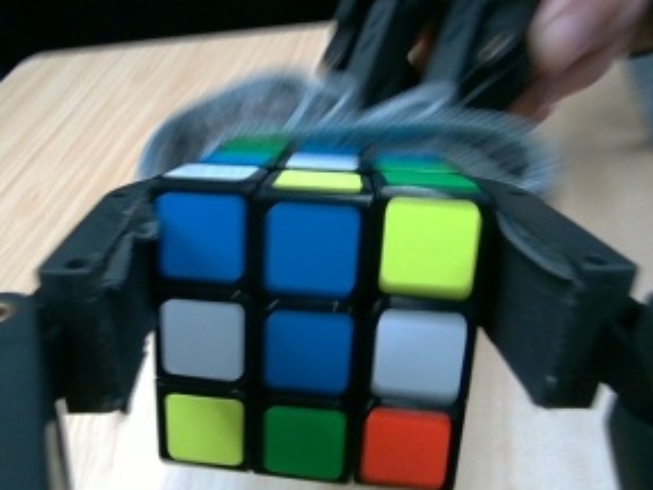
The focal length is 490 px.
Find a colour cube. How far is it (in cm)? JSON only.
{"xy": [323, 241], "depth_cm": 8.2}
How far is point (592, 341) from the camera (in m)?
0.07
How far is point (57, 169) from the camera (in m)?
0.41
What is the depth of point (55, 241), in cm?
34.3
